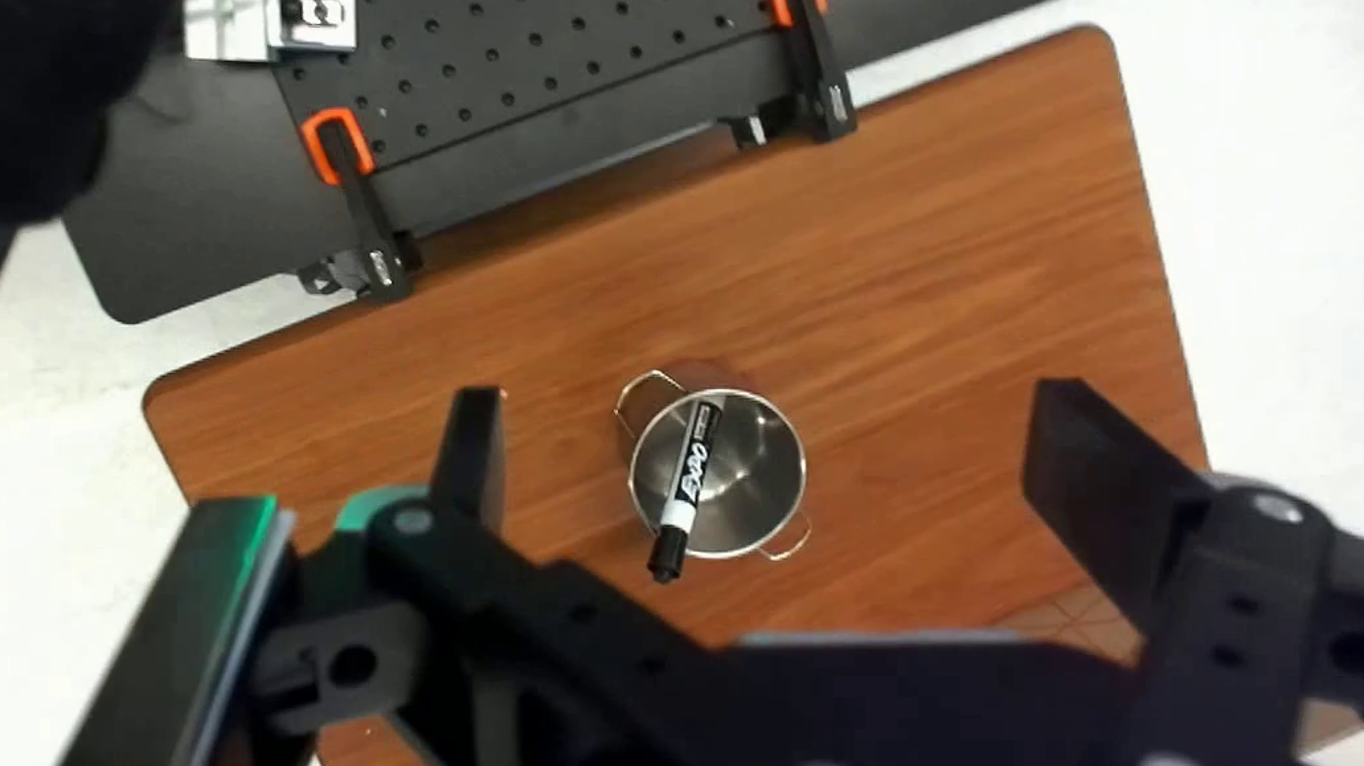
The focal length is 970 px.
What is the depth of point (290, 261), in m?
0.551
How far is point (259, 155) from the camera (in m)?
0.535
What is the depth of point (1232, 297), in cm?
142.0
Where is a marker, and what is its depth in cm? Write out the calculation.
Position in the image: (709, 409)
Endpoints: (660, 582), (709, 399)
Size in pixels = √((709 - 660)² + (582 - 399)²) = 189 px
Real size ≈ 10.5 cm
Distance = focal length · real size / size in pixels = 970 · 10.5 / 189 = 53.9 cm
